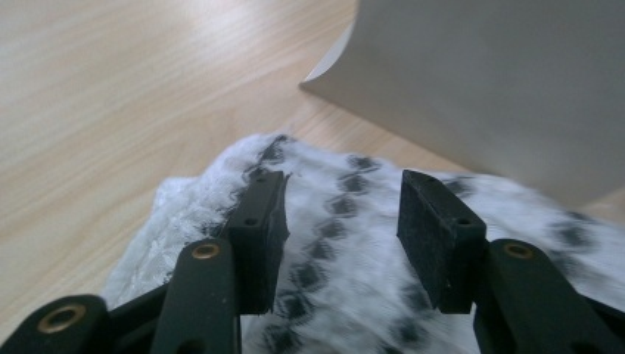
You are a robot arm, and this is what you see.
Query: Who's closer to the camera, the point at (578, 90) or the point at (282, 80)?
1: the point at (578, 90)
2: the point at (282, 80)
Result: 1: the point at (578, 90)
Query: Where along the depth axis is the point at (519, 111), counting from the camera?
1: 12cm
2: 21cm
Result: 1: 12cm
Query: How far into the scene is the point at (251, 130), counting from the camera?
1: 61cm
2: 31cm
3: 16cm
Result: 3: 16cm
Query: The point at (522, 74) vs the point at (214, 65): is the first one nearer the camera?
1: Yes
2: No
Result: 1: Yes
Query: What distance is the point at (30, 188) from the camera at?
1: 15cm
2: 25cm
Result: 1: 15cm
Query: How far apart, point to point, are the point at (578, 90) and the point at (214, 65)?
1: 6cm
2: 16cm
3: 10cm
Result: 2: 16cm
